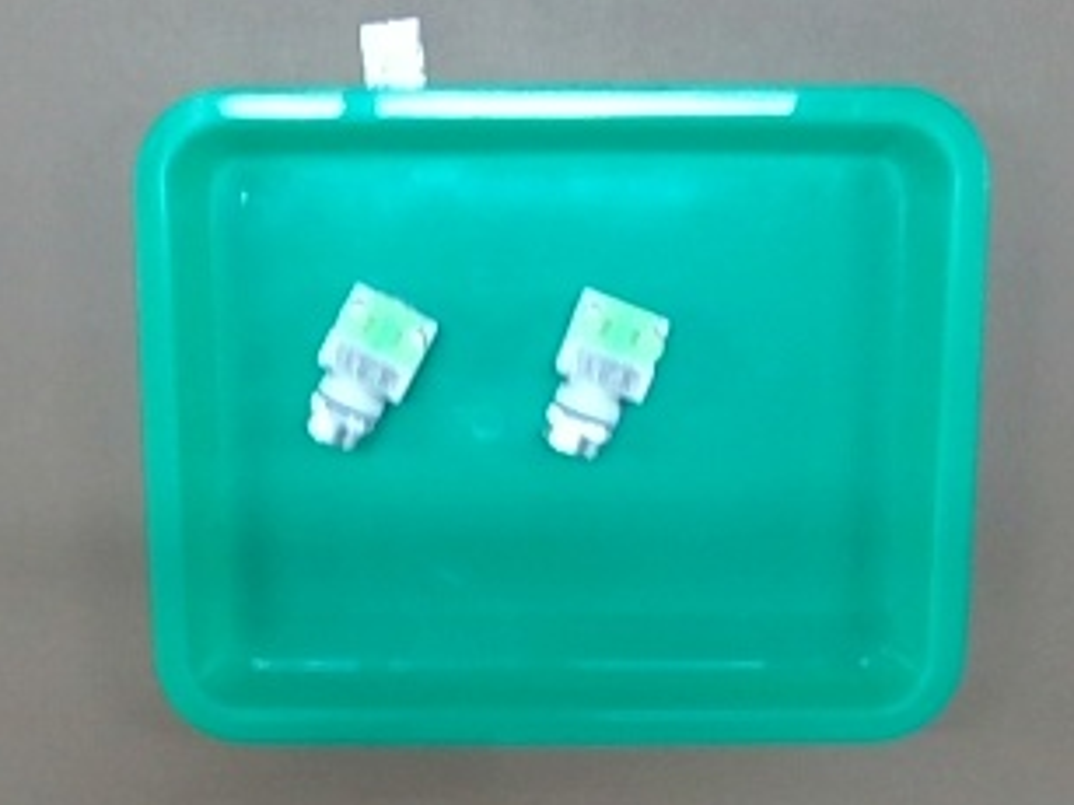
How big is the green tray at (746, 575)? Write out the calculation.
True size ≈ 33.1 cm
Edges: (145, 416), (974, 416)
Apparent size = 974 − 145 = 829 px
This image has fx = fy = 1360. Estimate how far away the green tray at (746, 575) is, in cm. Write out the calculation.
Distance from the camera = focal length × true size / apparent size = 1360 × 33.1 / 829 = 54.3 cm
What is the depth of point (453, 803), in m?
0.605
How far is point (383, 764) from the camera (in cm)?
60.1
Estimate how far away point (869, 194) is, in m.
0.556
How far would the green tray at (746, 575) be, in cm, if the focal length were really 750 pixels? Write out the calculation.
Distance from the camera = focal length × true size / apparent size = 750 × 33.1 / 829 = 29.9 cm
